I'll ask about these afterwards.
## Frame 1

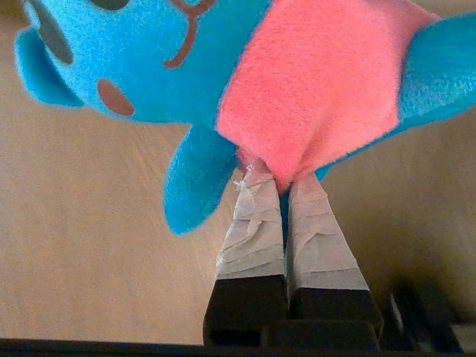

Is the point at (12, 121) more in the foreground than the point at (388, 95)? no
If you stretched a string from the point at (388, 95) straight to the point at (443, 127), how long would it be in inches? 22.4 inches
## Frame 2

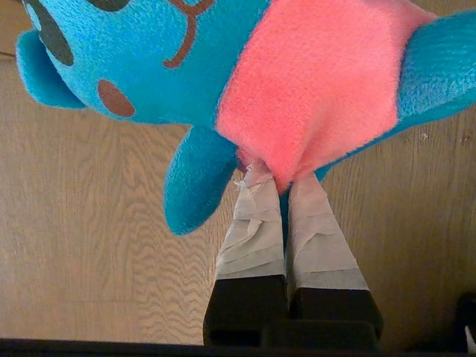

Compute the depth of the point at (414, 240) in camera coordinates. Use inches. 20.1 inches
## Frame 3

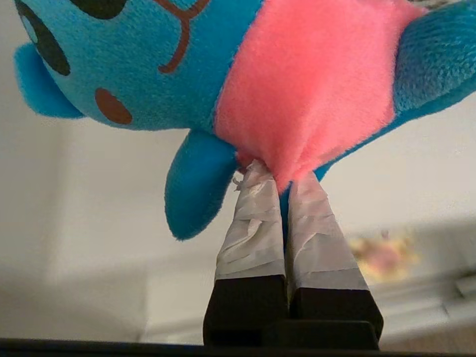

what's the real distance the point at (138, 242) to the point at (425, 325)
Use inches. 27.6 inches
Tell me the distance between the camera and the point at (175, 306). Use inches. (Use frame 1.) 26.5 inches
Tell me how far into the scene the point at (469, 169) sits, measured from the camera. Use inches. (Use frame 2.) 19.0 inches
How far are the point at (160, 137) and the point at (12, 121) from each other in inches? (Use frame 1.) 10.4 inches
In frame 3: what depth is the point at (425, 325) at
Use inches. 27.2 inches
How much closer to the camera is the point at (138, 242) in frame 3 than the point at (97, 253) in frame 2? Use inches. 10.5 inches
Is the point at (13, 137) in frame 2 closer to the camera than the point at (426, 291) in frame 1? yes
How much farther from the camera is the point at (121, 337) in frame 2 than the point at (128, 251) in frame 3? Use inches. 12.2 inches
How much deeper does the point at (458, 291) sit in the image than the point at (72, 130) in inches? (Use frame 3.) 17.5 inches
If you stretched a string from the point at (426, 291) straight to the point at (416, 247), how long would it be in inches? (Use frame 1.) 3.4 inches
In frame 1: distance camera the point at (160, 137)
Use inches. 23.1 inches
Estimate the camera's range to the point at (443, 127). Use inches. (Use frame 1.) 22.6 inches
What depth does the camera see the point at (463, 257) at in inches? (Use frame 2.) 20.1 inches
